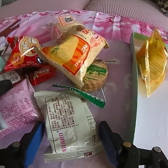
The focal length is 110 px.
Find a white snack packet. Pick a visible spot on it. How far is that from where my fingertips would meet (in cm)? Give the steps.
Where the fingertips would meet: pixel (71, 124), depth ≈ 12.9 cm
White snack packet: pixel (68, 127), depth ≈ 10.1 cm
Ahead = object depth - fingertip depth = 10.1 - 12.9 = -2.8 cm
Right of the fingertips ≈ -0.3 cm
Down from the fingertips ≈ -0.5 cm
Straight-line distance = √(ahead² + right² + down²) = √((-2.8)² + (-0.3)² + (-0.5)²) = 2.9 cm
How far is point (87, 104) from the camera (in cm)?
13.4
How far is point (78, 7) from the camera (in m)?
0.36
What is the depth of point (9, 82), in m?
0.13
